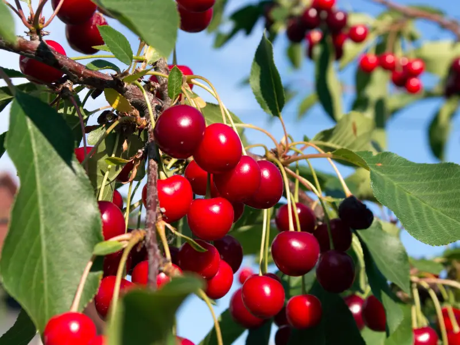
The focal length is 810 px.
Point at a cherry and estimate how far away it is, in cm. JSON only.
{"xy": [179, 131], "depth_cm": 27.3}
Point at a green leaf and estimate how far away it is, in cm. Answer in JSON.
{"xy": [267, 79], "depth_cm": 38.5}
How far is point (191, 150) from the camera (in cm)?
28.2
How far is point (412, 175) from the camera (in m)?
0.33
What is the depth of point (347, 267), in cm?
34.1
